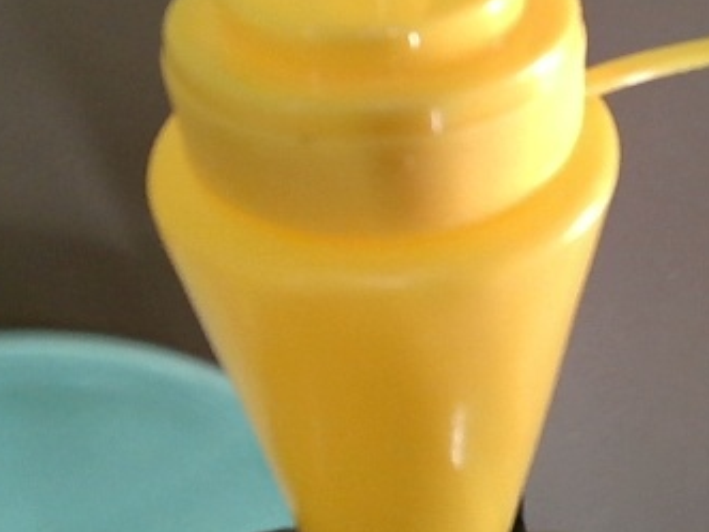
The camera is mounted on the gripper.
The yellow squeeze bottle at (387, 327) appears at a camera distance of 6.8 cm.
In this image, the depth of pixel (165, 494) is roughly 25.0 cm.
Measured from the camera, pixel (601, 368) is 26.9 cm away.
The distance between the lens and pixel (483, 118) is 6.4 cm.
